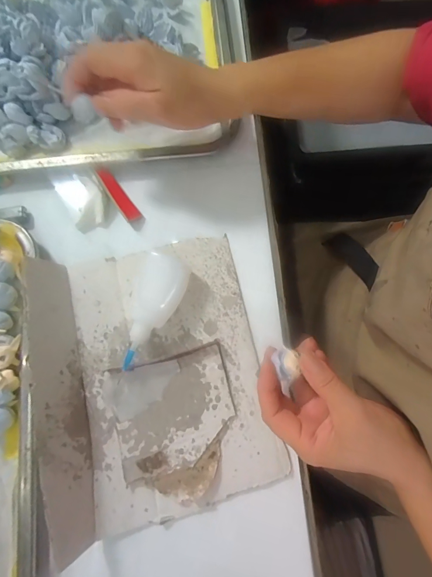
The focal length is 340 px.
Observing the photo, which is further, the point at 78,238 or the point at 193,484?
the point at 78,238

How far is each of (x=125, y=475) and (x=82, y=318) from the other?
141mm

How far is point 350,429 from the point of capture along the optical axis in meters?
0.229

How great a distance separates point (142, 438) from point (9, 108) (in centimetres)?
33.9

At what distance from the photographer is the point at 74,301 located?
0.337m

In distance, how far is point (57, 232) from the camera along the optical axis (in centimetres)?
36.6

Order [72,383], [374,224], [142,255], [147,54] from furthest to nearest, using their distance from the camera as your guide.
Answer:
[374,224] → [142,255] → [72,383] → [147,54]

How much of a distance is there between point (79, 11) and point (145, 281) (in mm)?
294

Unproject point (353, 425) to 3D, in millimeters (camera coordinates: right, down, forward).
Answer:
(99, 97, 229)

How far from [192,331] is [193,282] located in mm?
47

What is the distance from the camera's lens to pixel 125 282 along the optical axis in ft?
1.135

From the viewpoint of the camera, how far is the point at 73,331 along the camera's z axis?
33.1 centimetres

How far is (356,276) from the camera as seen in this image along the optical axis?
0.357 metres

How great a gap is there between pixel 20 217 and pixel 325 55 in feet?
1.080

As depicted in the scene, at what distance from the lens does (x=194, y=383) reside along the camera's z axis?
1.027 ft

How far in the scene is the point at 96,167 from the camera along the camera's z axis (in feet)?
1.183

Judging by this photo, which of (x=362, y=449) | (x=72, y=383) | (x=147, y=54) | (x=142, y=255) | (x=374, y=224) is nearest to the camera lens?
(x=362, y=449)

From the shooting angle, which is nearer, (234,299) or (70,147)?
(234,299)

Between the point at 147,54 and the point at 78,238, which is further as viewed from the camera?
the point at 78,238

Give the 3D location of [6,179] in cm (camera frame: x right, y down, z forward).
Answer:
(-20.5, -11.0, 37.6)

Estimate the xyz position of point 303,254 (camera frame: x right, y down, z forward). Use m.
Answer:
(0.130, -0.048, 0.476)

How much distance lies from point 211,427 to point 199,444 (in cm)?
1.7

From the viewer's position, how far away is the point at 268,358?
0.886 ft
